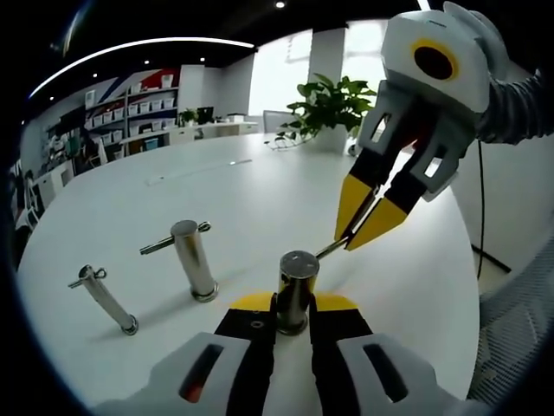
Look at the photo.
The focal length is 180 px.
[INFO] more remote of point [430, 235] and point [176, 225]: Point [430, 235]
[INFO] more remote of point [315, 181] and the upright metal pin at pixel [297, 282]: Point [315, 181]
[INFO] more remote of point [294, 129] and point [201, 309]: Point [294, 129]
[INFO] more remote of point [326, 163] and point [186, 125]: Point [186, 125]
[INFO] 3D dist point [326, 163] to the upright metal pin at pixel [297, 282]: 51.7 cm
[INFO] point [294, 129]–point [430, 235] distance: 61.7 cm
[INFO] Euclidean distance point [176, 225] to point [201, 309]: 6.9 cm
